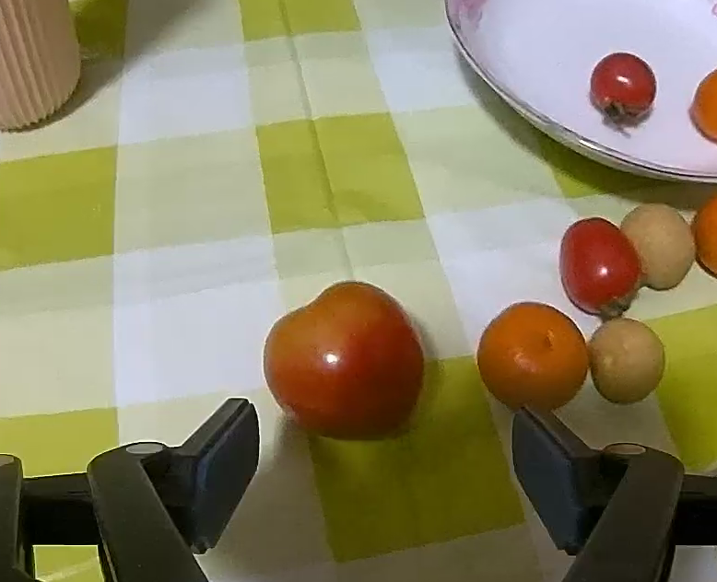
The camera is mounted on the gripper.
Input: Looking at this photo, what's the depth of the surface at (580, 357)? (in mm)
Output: The surface at (580, 357) sits about 197 mm away.
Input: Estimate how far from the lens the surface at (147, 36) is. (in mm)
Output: Approximately 299 mm.
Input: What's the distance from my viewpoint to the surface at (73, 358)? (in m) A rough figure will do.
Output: I'd estimate 0.21 m.
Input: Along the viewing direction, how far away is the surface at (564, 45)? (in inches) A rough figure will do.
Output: I'd say 12 in.
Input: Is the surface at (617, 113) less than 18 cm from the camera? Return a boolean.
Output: False
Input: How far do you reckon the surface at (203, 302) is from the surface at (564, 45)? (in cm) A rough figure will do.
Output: Close to 20 cm.
